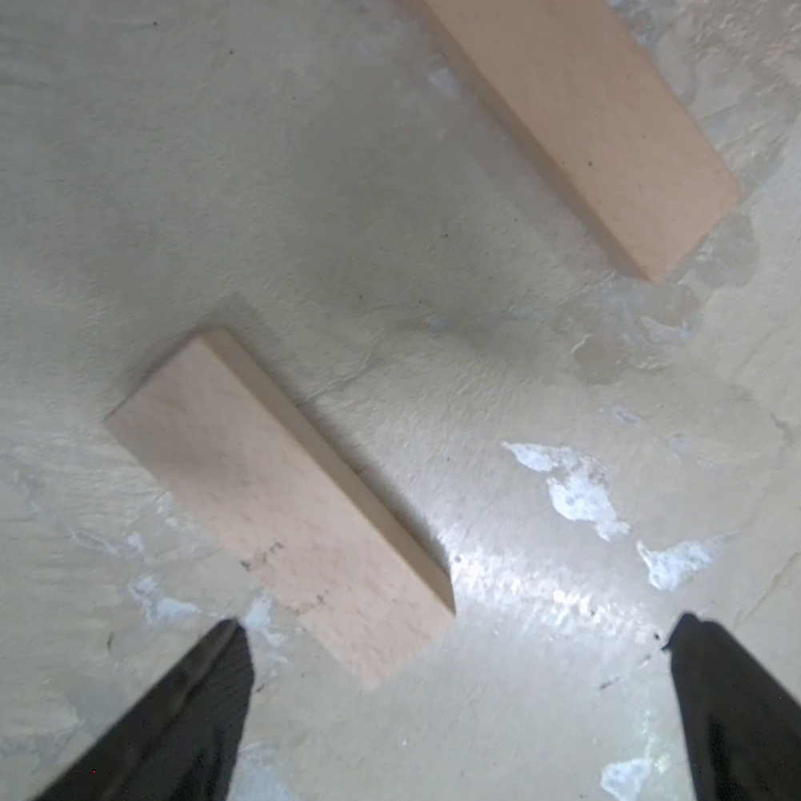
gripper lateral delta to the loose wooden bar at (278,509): 2 in left
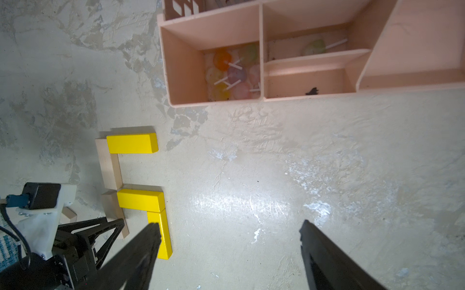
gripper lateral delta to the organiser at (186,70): 2 in left
